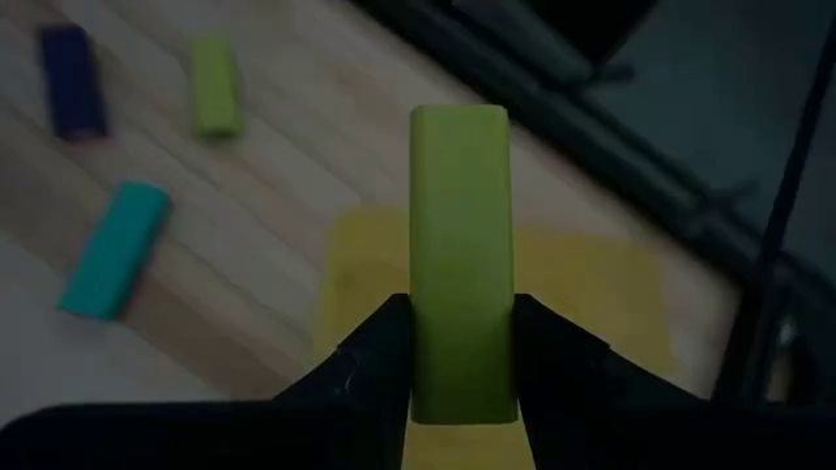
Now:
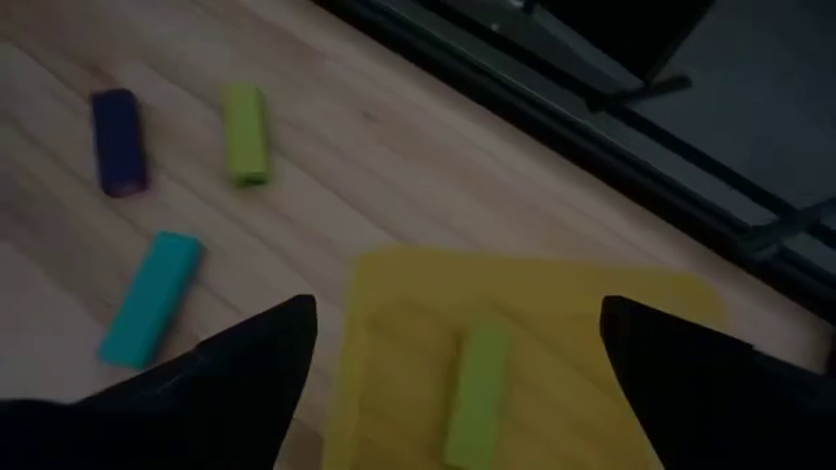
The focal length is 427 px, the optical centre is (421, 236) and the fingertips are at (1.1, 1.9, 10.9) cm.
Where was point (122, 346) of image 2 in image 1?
[86, 298]
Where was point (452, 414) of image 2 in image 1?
[421, 363]
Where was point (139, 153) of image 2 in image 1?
[96, 99]
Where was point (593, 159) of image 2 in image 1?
[554, 134]
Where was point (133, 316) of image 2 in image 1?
[98, 267]
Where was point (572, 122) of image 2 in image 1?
[534, 98]
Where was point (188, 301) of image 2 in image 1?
[155, 253]
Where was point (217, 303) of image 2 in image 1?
[186, 256]
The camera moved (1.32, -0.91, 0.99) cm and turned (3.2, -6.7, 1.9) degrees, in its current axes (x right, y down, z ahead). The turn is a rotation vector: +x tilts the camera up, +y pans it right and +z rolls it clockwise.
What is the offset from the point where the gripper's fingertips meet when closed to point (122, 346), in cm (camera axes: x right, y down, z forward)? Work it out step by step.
In image 1: (86, 298)
Lens distortion: small
Without the rotation = (86, 298) rotated by (-3.2, 6.7, -1.9) degrees = (160, 326)
Parallax in x = 160 - 122 = 38 px
Pixels from centre = 160 - 421 = -261 px
Depth = (focal length * move right - pixels from centre * move ahead) / parallax = (427 * 1.32 - (-261) * 0.99) / 38 = (563.64 - (-258.39)) / 38 = 822.03 / 38 = 21.6 cm
Right of the camera: about -15.4 cm
Down from the camera: about 5.7 cm
From the fingertips = (right, down, depth) - fingertips = (-15.4, 5.7, 21.6) - (1.1, 1.9, 10.9) = (-16.5, 3.8, 10.7) cm
Is that point where the fingertips would close? no
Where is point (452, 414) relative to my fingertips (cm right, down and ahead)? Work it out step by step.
In image 1: (421, 363)
Lens distortion: small
Without the rotation = (421, 363) rotated by (-3.2, 6.7, -1.9) degrees = (476, 390)
Parallax in x = 476 - 452 = 24 px
Pixels from centre = 476 - 421 = 55 px
Depth = (focal length * move right - pixels from centre * move ahead) / parallax = (427 * 1.32 - 55 * 0.99) / 24 = (563.64 - 54.45) / 24 = 509.19 / 24 = 21.2 cm
Right of the camera = (x - centre x) * depth / focal length = (452 - 421) * 21.2 / 427 = 1.5 cm
Down from the camera = (y - centre y) * depth / focal length = (414 - 236) * 21.2 / 427 = 8.8 cm
From the fingertips = (right, down, depth) - fingertips = (1.5, 8.8, 21.2) - (1.1, 1.9, 10.9) = (0.4, 6.9, 10.3) cm
Is that point where the fingertips would close? no
